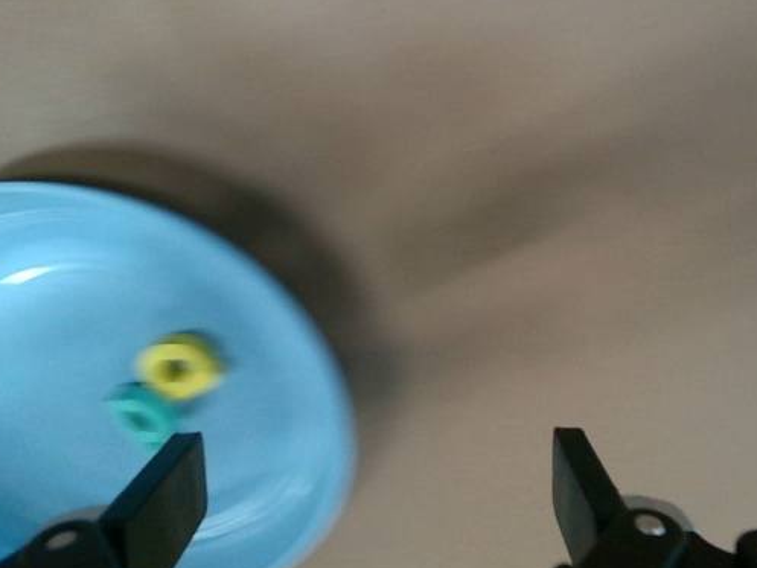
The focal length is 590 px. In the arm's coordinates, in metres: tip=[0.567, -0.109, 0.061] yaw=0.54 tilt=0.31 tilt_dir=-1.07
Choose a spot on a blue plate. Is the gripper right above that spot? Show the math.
Blue plate: pixel (57, 280)
Spot straight below the gripper: (393, 312)
Gap right in the picture ≈ -0.123 m
Gap up in the picture ≈ 0.018 m
Picture right, in the arm's axes = (cos(yaw), sin(yaw)) = (cos(0.54), sin(0.54)) = (0.858, 0.514)
Picture up, in the arm's axes = (-sin(yaw), cos(yaw)) = (-0.514, 0.858)
Move = gap right × picture right + gap up × picture up = -0.123 × (0.858, 0.514) + 0.018 × (-0.514, 0.858) = (-0.115, -0.048) m
New position = tip + move = (0.567, -0.109) + (-0.115, -0.048) = (0.452, -0.157) m
Length of the move = √((-0.115)² + (-0.048)²) = 0.125 m
Lined up (within 0.02 m)? 0.125 ≥ 0.02, so no
